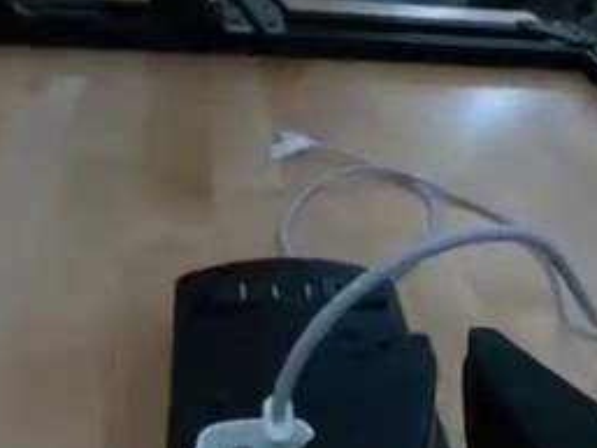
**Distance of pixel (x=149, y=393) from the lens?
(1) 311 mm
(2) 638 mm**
(1)

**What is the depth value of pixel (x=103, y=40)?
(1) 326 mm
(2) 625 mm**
(2)

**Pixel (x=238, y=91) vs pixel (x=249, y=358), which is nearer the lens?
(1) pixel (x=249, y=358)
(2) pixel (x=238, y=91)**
(1)

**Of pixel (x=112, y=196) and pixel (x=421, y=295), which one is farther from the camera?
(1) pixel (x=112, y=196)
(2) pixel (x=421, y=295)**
(1)

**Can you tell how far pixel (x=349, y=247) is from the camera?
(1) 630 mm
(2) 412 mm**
(2)

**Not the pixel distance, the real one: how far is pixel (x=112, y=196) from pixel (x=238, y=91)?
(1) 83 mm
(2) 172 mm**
(2)

